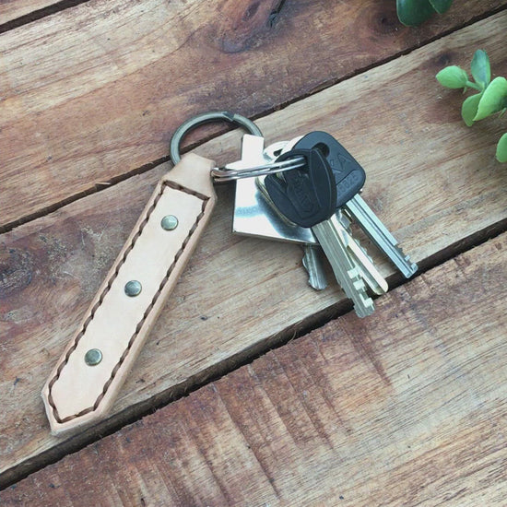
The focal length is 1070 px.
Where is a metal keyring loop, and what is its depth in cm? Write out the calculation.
Location: (208, 120)
Edges: (170, 139), (247, 118)
Span in pixels = √((247 - 170)² + (139 - 118)²) = 80 px
True span ≈ 2.5 cm
Distance from the camera = focal length × true span / span in pixels = 1070 × 2.5 / 80 = 33.4 cm
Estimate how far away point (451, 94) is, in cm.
35.3
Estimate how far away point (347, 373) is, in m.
0.32
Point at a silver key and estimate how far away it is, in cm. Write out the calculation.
Location: (323, 221)
Edges: (286, 153), (371, 313)
Span in pixels = √((371 - 286)² + (313 - 153)²) = 181 px
True span ≈ 5.4 cm
Distance from the camera = focal length × true span / span in pixels = 1070 × 5.4 / 181 = 31.9 cm
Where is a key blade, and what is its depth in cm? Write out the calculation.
Location: (344, 266)
Edges: (322, 222), (368, 314)
Span in pixels = √((368 - 322)² + (314 - 222)²) = 103 px
True span ≈ 3.1 cm
Distance from the camera = focal length × true span / span in pixels = 1070 × 3.1 / 103 = 32.2 cm
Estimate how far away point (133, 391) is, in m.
0.32
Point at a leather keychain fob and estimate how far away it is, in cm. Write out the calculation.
Location: (134, 289)
Edges: (59, 433), (228, 112)
Span in pixels = √((228 - 59)² + (433 - 112)²) = 363 px
True span ≈ 10.7 cm
Distance from the camera = focal length × true span / span in pixels = 1070 × 10.7 / 363 = 31.5 cm
